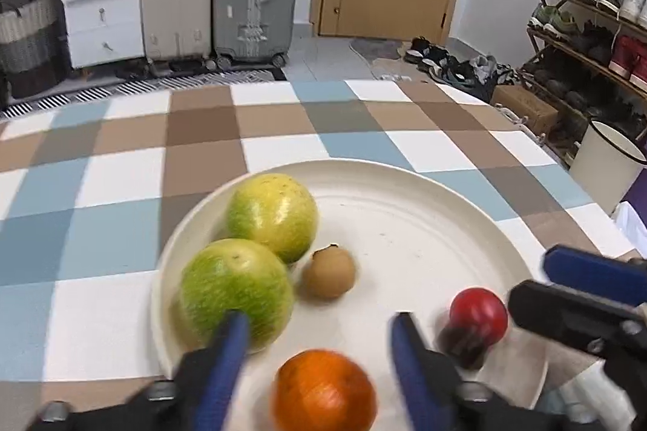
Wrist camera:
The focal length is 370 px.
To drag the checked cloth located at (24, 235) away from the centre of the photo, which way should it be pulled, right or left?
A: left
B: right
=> A
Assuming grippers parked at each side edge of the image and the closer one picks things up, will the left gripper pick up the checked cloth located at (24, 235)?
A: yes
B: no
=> A
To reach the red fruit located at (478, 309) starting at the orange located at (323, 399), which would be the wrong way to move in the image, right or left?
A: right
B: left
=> B
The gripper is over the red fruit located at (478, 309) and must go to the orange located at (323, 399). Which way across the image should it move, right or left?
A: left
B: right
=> A
